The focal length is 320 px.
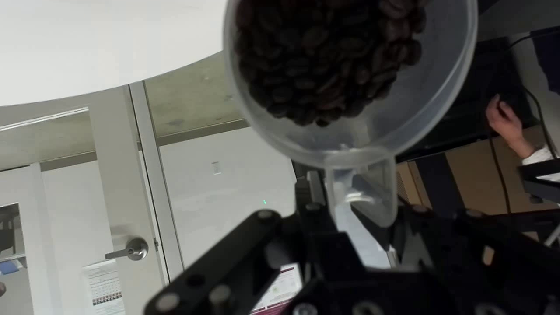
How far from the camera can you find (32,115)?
129.5 centimetres

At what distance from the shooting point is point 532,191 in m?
0.499

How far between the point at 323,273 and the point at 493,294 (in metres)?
0.041

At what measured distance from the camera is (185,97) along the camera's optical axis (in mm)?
1874

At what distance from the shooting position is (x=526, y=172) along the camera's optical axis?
54.2 cm

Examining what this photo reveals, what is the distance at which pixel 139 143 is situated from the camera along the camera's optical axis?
3.943 ft

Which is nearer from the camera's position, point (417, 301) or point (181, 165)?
point (417, 301)

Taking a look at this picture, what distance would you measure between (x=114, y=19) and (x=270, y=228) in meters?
0.315

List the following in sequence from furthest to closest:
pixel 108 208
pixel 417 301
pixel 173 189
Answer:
pixel 173 189 → pixel 108 208 → pixel 417 301

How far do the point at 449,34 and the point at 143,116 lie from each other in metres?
1.229

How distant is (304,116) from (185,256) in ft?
7.388

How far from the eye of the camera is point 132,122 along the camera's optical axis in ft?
3.843

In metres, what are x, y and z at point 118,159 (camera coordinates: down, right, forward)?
(0.007, -0.565, 1.125)

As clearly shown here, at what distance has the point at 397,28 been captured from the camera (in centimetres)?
12.0

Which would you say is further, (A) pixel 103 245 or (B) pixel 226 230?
(B) pixel 226 230

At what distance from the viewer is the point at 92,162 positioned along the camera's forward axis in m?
2.104

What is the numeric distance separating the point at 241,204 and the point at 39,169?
1.319m

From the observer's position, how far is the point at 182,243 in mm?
2183

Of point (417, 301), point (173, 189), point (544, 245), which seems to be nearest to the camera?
point (417, 301)

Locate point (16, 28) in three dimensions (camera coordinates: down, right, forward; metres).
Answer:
(-0.122, -0.247, 0.302)

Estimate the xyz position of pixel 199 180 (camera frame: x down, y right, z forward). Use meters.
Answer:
(0.156, -0.561, 2.253)

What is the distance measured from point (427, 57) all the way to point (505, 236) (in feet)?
0.246

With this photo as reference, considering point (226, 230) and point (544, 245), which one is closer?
point (544, 245)
